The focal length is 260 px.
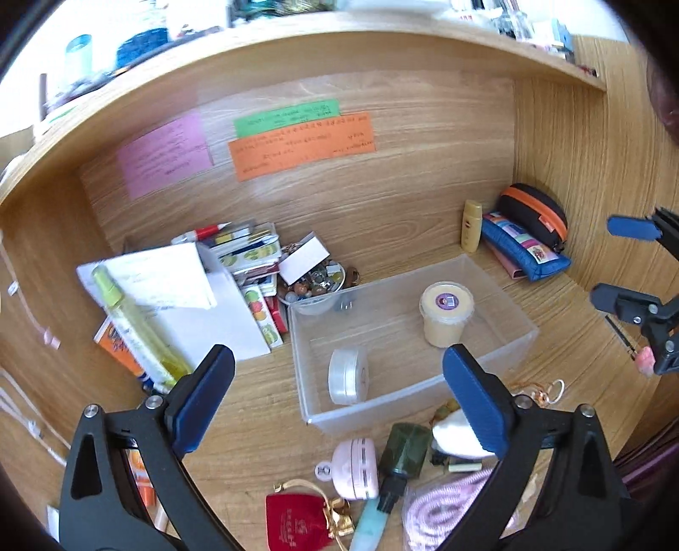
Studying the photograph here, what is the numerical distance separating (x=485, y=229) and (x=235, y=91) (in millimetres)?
478

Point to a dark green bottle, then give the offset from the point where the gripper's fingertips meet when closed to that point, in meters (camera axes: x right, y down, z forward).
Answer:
[403, 455], offset (0.058, 0.130, 0.059)

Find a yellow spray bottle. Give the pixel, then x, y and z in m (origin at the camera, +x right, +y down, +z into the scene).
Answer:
[135,326], at (-0.245, 0.062, 0.237)

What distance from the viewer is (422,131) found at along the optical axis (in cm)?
36.5

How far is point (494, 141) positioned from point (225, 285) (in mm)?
525

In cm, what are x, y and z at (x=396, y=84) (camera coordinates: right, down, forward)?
(8.4, -28.6, 31.0)

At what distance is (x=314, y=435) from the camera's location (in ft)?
0.829

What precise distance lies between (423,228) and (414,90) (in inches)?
9.97

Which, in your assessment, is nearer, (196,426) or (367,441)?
(196,426)

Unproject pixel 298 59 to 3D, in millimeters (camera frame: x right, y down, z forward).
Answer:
(-56, -289, 260)

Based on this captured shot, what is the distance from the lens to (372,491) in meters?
0.159

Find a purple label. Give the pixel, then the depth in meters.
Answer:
(446, 301), 0.298 meters

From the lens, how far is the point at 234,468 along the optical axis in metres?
0.220

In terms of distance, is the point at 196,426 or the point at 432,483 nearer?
the point at 196,426

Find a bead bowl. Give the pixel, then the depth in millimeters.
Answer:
[316,284], 371 millimeters

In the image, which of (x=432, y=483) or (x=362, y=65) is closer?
(x=432, y=483)

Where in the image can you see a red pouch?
[295, 524]

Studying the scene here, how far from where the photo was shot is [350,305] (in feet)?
1.146

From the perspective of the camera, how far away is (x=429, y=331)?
30.7 centimetres

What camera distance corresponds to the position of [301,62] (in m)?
0.263

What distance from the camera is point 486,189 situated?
1.492 ft

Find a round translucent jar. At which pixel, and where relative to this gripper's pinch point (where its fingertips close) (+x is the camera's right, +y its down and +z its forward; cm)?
(348,376), offset (0.8, 6.5, 11.0)

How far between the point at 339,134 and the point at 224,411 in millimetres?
417
